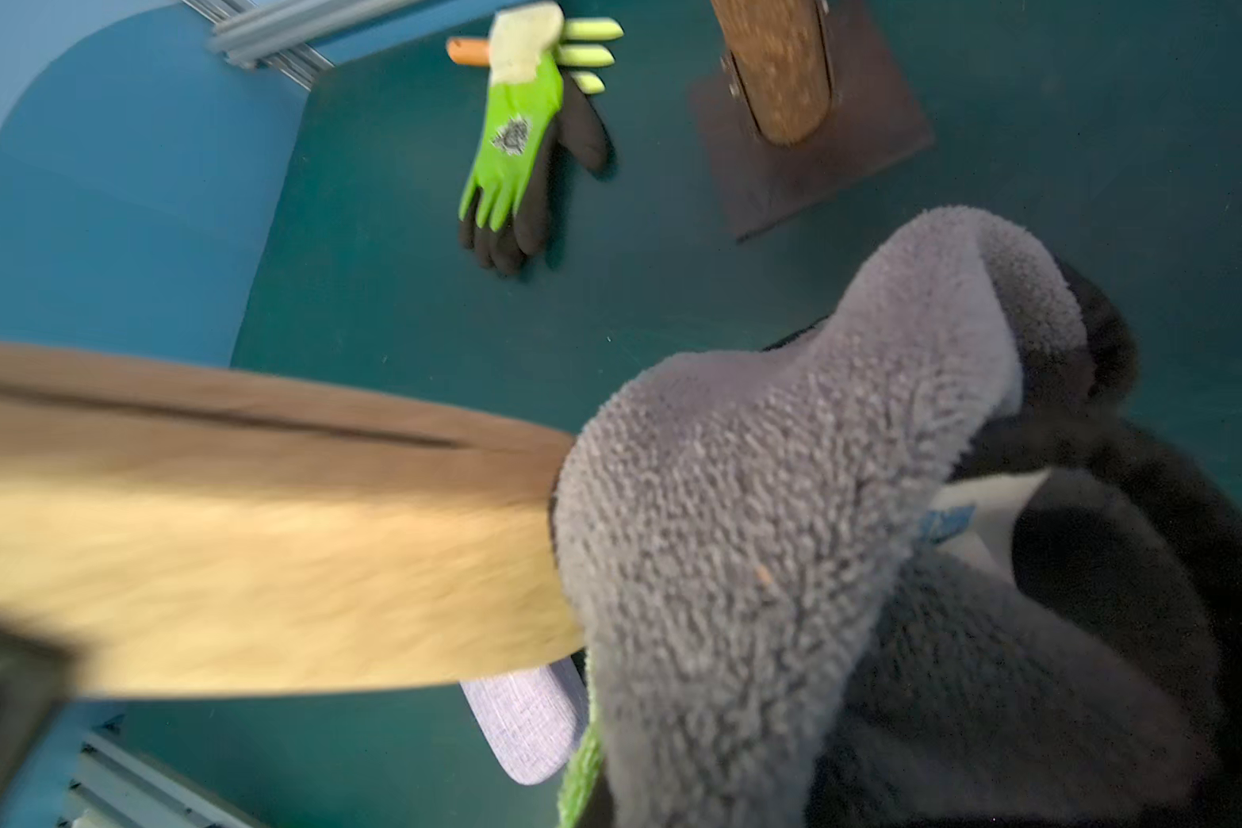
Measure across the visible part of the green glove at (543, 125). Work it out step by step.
Actual span ≈ 23.3 cm
Edge pixels: (517, 271), (562, 19)
Apparent span = sqrt((562 - 517)^2 + (271 - 19)^2) = 256 px
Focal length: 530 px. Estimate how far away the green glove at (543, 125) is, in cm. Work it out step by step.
Distance = focal length * actual span / apparent span = 530 * 23.3 / 256 = 48.2 cm
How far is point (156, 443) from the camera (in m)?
0.076
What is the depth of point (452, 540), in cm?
9.2
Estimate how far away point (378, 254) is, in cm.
56.1
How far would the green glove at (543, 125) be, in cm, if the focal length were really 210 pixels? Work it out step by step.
Distance = focal length * actual span / apparent span = 210 * 23.3 / 256 = 19.1 cm
